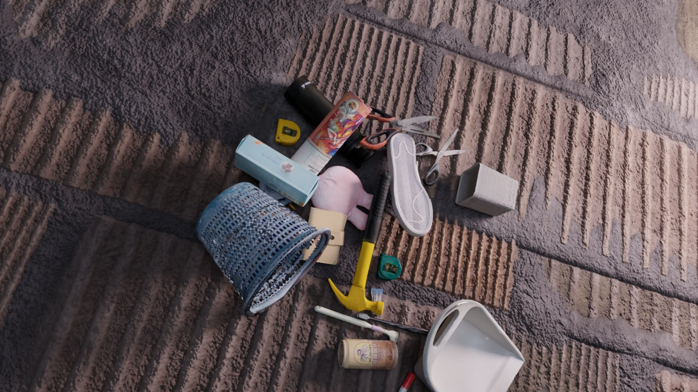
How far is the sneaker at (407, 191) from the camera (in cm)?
114.1
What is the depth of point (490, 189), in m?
1.149
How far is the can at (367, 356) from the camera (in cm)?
102.8
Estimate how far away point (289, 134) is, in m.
1.127
